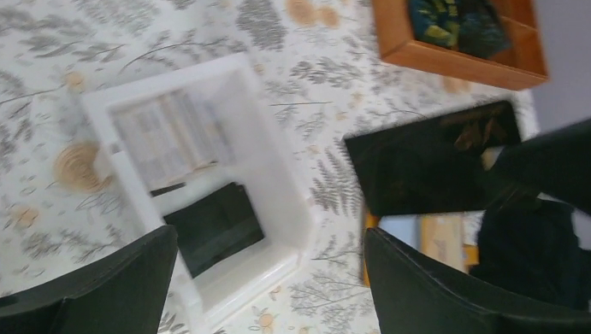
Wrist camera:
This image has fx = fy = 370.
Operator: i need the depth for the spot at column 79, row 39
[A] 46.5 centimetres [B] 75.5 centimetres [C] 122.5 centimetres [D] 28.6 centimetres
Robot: D
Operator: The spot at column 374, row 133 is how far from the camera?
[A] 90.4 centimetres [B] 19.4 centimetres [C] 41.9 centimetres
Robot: B
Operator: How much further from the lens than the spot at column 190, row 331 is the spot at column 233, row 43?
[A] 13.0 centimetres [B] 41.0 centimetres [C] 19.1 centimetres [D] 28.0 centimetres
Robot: A
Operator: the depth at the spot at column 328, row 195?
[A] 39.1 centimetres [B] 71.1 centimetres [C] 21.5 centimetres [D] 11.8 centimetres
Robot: A
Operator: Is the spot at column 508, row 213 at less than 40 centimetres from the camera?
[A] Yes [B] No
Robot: B
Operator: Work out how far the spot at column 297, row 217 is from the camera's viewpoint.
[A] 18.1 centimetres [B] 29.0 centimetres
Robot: B
